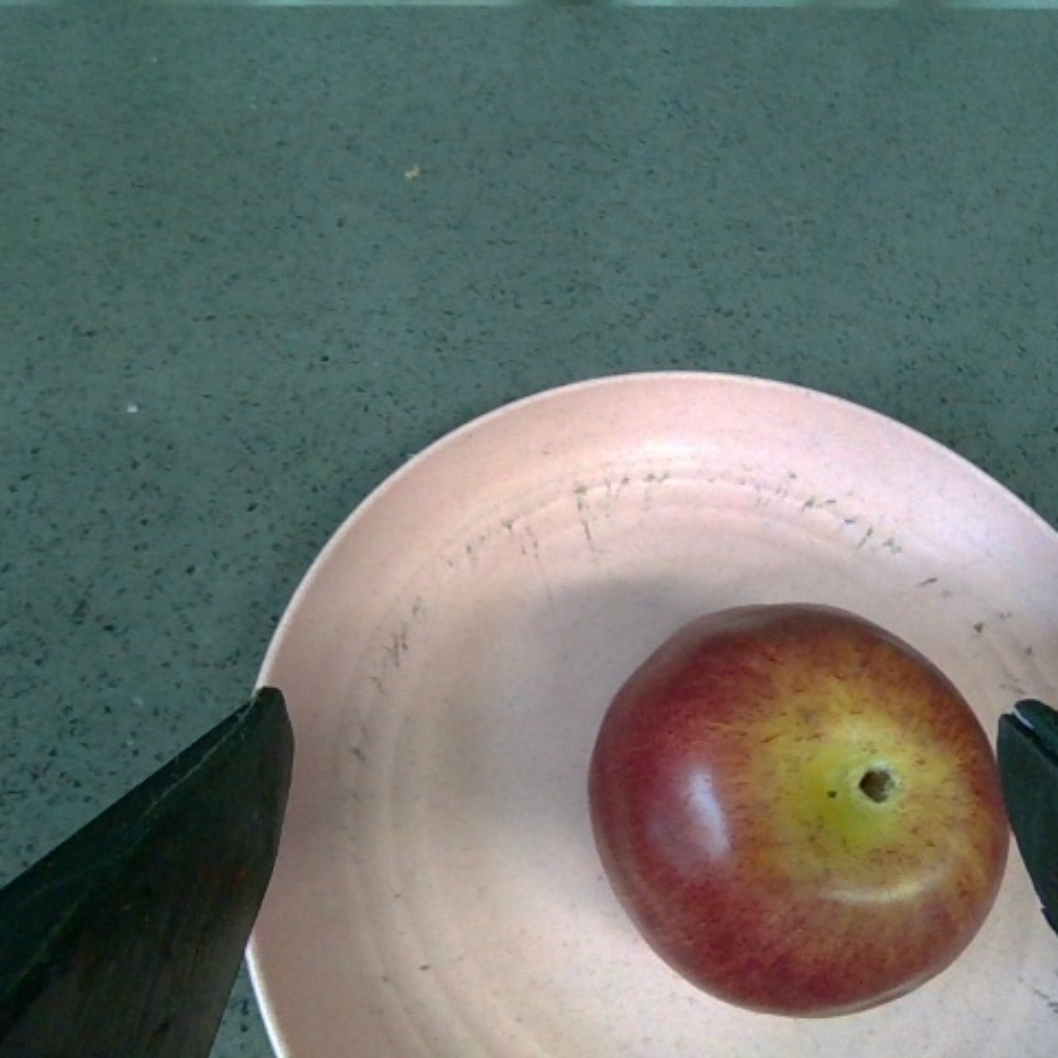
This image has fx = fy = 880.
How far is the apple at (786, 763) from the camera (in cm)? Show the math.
Physical size ≈ 7.1 cm
Endpoints: (752, 608), (842, 1013)
Size in the image = √((842 − 752)² + (1013 − 608)²) = 415 px
Depth = focal length × physical size ÷ size in the image = 880 × 7.1 ÷ 415 = 15.1 cm
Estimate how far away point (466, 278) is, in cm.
30.9
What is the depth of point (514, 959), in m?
0.192
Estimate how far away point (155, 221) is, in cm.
31.4
